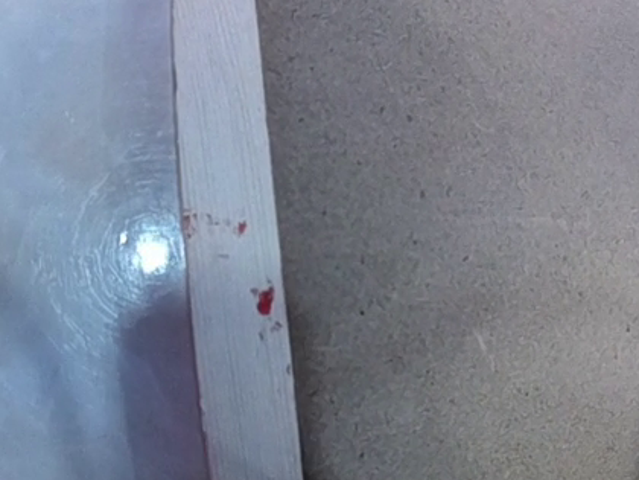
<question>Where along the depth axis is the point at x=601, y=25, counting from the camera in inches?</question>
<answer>approx. 5.0 inches</answer>
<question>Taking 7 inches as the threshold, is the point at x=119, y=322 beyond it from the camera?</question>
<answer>no</answer>
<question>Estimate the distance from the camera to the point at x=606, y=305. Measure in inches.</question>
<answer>approx. 4.5 inches</answer>
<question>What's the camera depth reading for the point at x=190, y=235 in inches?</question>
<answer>approx. 3.3 inches</answer>
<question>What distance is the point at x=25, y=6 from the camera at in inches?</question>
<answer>approx. 3.9 inches</answer>
